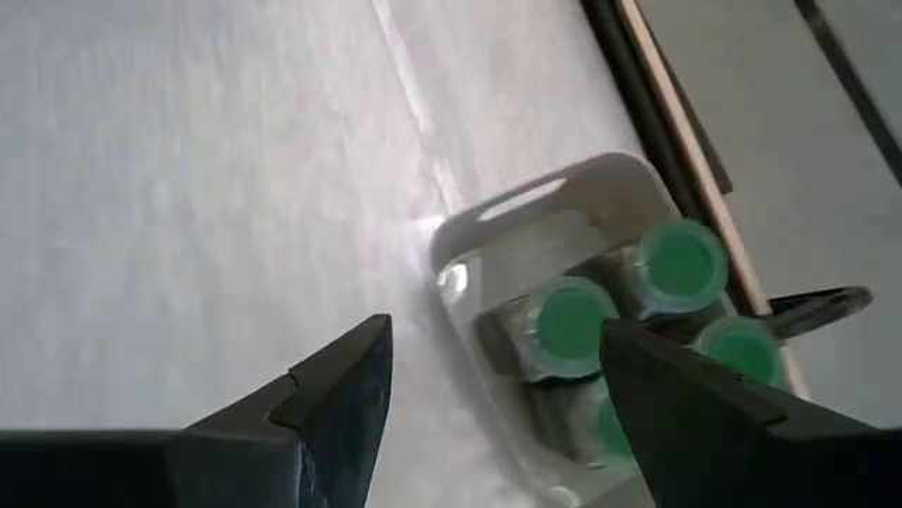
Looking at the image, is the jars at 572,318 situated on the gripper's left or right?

Right.

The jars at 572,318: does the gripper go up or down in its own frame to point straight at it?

Down.

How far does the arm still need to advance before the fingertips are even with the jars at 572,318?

Approximately 9.8 centimetres.

